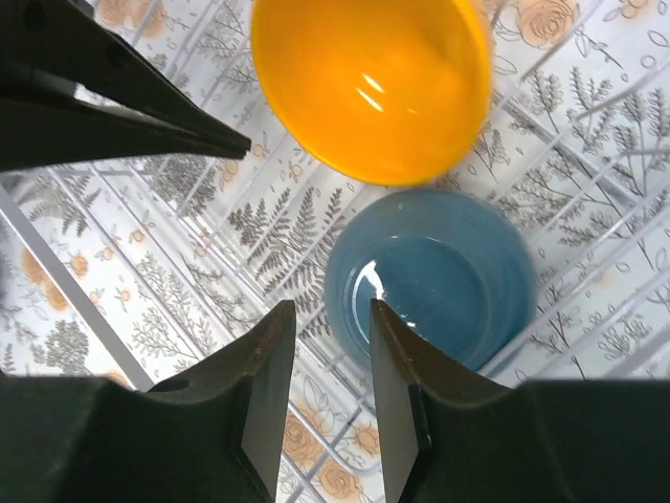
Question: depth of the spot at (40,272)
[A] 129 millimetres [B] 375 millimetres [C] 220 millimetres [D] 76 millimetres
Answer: [B]

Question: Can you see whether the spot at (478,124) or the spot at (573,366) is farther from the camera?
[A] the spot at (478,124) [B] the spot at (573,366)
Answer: [B]

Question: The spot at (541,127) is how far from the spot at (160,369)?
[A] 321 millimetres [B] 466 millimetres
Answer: [A]

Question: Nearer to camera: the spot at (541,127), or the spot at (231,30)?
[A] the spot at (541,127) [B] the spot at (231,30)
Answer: [A]

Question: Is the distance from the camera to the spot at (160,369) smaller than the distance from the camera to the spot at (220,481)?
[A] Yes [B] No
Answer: [B]

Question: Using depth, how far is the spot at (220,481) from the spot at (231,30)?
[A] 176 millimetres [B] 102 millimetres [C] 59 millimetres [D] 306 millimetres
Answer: [D]

